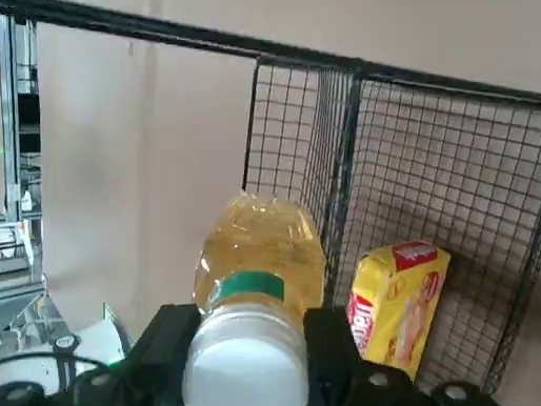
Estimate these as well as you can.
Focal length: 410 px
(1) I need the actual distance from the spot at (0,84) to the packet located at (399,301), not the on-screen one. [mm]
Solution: 2031mm
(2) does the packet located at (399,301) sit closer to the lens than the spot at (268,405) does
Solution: no
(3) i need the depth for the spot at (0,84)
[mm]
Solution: 1786mm
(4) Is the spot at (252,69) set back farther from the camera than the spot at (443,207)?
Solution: yes
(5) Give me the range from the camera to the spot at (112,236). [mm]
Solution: 982mm
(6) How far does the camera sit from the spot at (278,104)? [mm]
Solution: 515mm
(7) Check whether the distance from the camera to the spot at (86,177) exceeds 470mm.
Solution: yes
